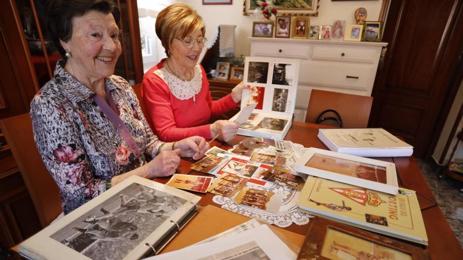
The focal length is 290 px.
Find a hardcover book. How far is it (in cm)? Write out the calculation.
Position in the image: (365, 208)
Edge pixels: (301, 191), (424, 224)
Size in pixels = √((424 - 301)² + (224 - 191)²) = 127 px
Actual size ≈ 28.5 cm
Distance from the camera = focal length × actual size / size in pixels = 290 × 28.5 / 127 = 65.1 cm
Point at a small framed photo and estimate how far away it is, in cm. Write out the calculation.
Position in the image: (350, 169)
Edge pixels: (299, 159), (396, 180)
Size in pixels = √((396 - 299)² + (180 - 159)²) = 99 px
Actual size ≈ 26.9 cm
Distance from the camera = focal length × actual size / size in pixels = 290 × 26.9 / 99 = 78.8 cm
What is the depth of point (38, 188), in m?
0.820
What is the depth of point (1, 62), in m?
1.016
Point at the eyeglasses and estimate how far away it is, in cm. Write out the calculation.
Position in the image: (192, 41)
Edge pixels: (175, 38), (207, 41)
Size in pixels = √((207 - 175)² + (41 - 38)²) = 32 px
Actual size ≈ 12.2 cm
Distance from the camera = focal length × actual size / size in pixels = 290 × 12.2 / 32 = 110.6 cm
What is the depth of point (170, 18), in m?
1.099
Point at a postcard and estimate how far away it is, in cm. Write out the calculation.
Position in the image: (259, 199)
Edge pixels: (236, 195), (281, 203)
Size in pixels = √((281 - 236)² + (203 - 195)²) = 46 px
Actual size ≈ 10.9 cm
Distance from the camera = focal length × actual size / size in pixels = 290 × 10.9 / 46 = 68.7 cm
